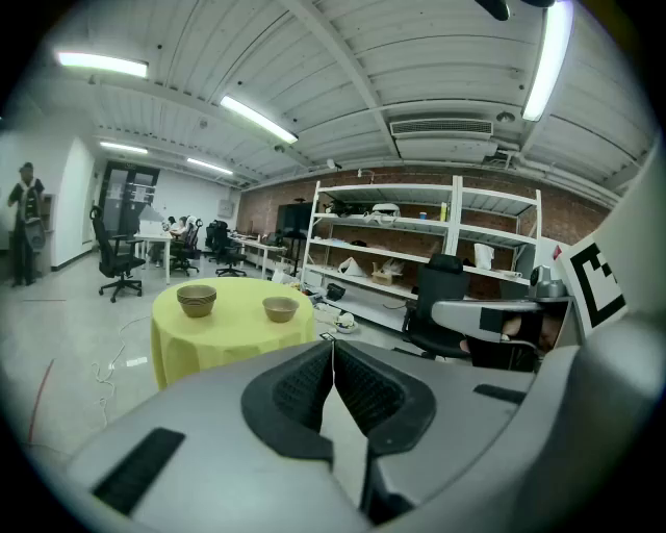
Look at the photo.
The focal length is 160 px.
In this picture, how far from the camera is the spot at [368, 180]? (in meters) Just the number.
2.89
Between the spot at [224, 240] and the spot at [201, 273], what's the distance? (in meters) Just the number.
0.93
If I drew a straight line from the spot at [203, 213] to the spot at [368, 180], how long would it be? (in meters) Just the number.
5.98
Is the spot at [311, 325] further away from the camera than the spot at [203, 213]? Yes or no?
No.
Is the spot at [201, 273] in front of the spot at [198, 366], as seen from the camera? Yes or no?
No.
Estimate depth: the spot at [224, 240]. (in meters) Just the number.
3.31
